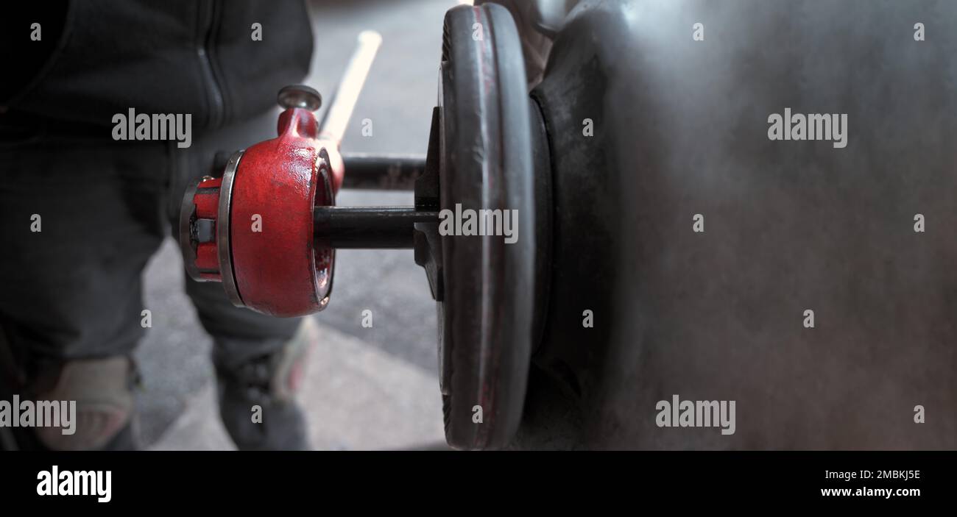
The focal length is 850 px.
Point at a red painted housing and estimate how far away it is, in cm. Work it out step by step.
Pixel: (283, 219)
Edges: (276, 315), (293, 108)
Apparent span = √((293 − 276)² + (315 − 108)²) = 208 px
Physical span ≈ 15.3 cm
Distance = focal length × physical span ÷ apparent span = 850 × 15.3 ÷ 208 = 62.5 cm
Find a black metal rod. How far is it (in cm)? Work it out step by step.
Pixel: (367, 226)
Edges: (313, 229), (437, 220)
Apparent span = √((437 − 313)² + (229 − 220)²) = 124 px
Physical span ≈ 9.3 cm
Distance = focal length × physical span ÷ apparent span = 850 × 9.3 ÷ 124 = 63.8 cm
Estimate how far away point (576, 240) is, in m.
0.63
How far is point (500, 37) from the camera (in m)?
0.57
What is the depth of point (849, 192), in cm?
59.5
